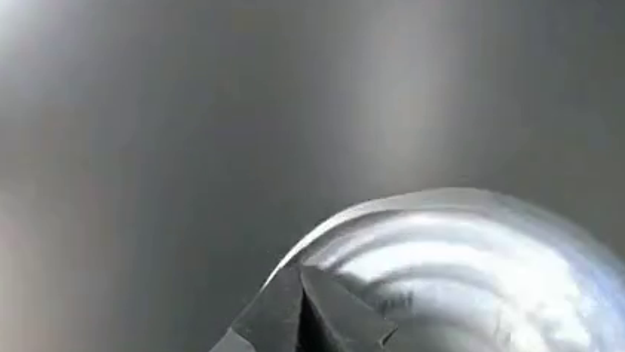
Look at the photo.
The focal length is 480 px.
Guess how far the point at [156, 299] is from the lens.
Depth: 12.7 centimeters.
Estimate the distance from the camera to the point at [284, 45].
Depth: 13.5 centimeters.
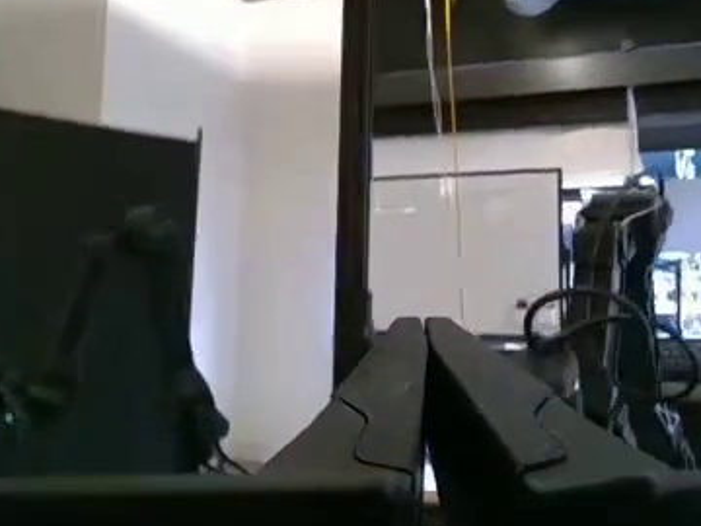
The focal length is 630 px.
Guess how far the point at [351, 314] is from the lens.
Depth: 80.1 centimeters.
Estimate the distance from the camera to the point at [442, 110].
Depth: 290.2 centimeters.
